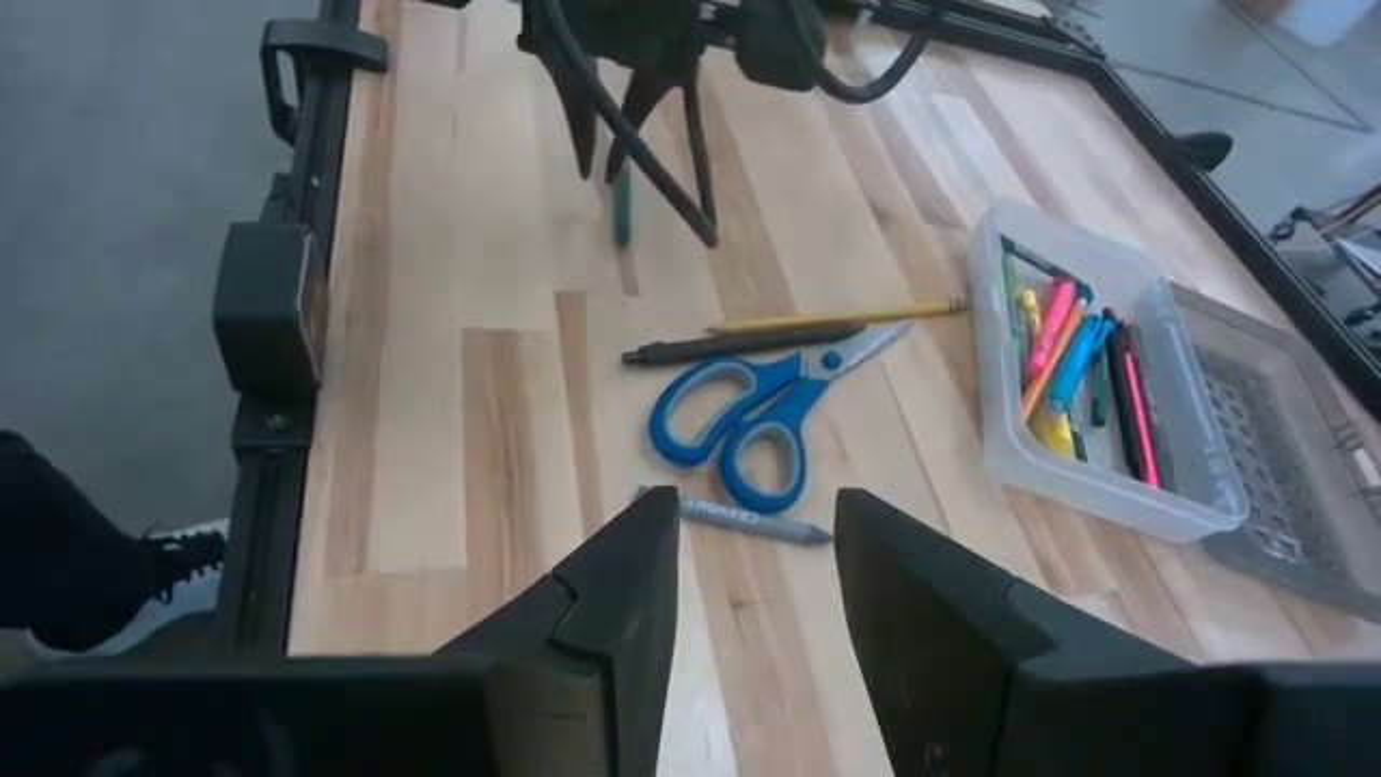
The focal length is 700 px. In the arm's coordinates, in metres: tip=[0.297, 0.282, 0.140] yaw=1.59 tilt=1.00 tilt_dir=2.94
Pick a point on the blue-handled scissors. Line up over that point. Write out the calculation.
Blue-handled scissors: at (788, 380)
Spot straight below the gripper: (569, 707)
Offset right in the image ≈ 0.091 m
Offset up in the image ≈ 0.153 m
Image right, in the arm's axes = (cos(yaw), sin(yaw)) = (cos(1.59), sin(1.59)) = (-0.019, 1.000)
Image up, in the arm's axes = (-sin(yaw), cos(yaw)) = (-1.000, -0.019)
Move = offset right × image right + offset up × image up = 0.091 × (-0.019, 1.000) + 0.153 × (-1.000, -0.019) = (-0.155, 0.088) m
Goal = tip + move = (0.297, 0.282) + (-0.155, 0.088) = (0.142, 0.370) m
Length of the move = √((-0.155)² + 0.088²) = 0.178 m
Lined up to begin with (within 0.02 m)? 0.178 ≥ 0.02, so no
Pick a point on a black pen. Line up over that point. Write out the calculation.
Black pen: at (659, 355)
Spot straight below the gripper: (569, 707)
Offset right in the image ≈ 0.026 m
Offset up in the image ≈ 0.156 m
Image right, in the arm's axes = (cos(yaw), sin(yaw)) = (cos(1.59), sin(1.59)) = (-0.019, 1.000)
Image up, in the arm's axes = (-sin(yaw), cos(yaw)) = (-1.000, -0.019)
Move = offset right × image right + offset up × image up = 0.026 × (-0.019, 1.000) + 0.156 × (-1.000, -0.019) = (-0.156, 0.023) m
Goal = tip + move = (0.297, 0.282) + (-0.156, 0.023) = (0.141, 0.305) m
Length of the move = √((-0.156)² + 0.023²) = 0.158 m
Lined up to begin with (within 0.02 m)? 0.158 ≥ 0.02, so no
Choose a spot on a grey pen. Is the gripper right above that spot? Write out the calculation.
Grey pen: at (702, 510)
Spot straight below the gripper: (569, 707)
Offset right in the image ≈ 0.048 m
Offset up in the image ≈ 0.079 m
Image right, in the arm's axes = (cos(yaw), sin(yaw)) = (cos(1.59), sin(1.59)) = (-0.019, 1.000)
Image up, in the arm's axes = (-sin(yaw), cos(yaw)) = (-1.000, -0.019)
Move = offset right × image right + offset up × image up = 0.048 × (-0.019, 1.000) + 0.079 × (-1.000, -0.019) = (-0.080, 0.046) m
Goal = tip + move = (0.297, 0.282) + (-0.080, 0.046) = (0.217, 0.328) m
Length of the move = √((-0.080)² + 0.046²) = 0.092 m
Lined up (within 0.02 m)? 0.092 ≥ 0.02, so no
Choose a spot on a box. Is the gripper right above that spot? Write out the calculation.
Box: at (1196, 508)
Spot straight below the gripper: (569, 707)
Offset right in the image ≈ 0.291 m
Offset up in the image ≈ 0.101 m
Image right, in the arm's axes = (cos(yaw), sin(yaw)) = (cos(1.59), sin(1.59)) = (-0.019, 1.000)
Image up, in the arm's axes = (-sin(yaw), cos(yaw)) = (-1.000, -0.019)
Move = offset right × image right + offset up × image up = 0.291 × (-0.019, 1.000) + 0.101 × (-1.000, -0.019) = (-0.107, 0.289) m
Goal = tip + move = (0.297, 0.282) + (-0.107, 0.289) = (0.190, 0.571) m
Length of the move = √((-0.107)² + 0.289²) = 0.308 m
Lined up (within 0.02 m)? 0.308 ≥ 0.02, so no
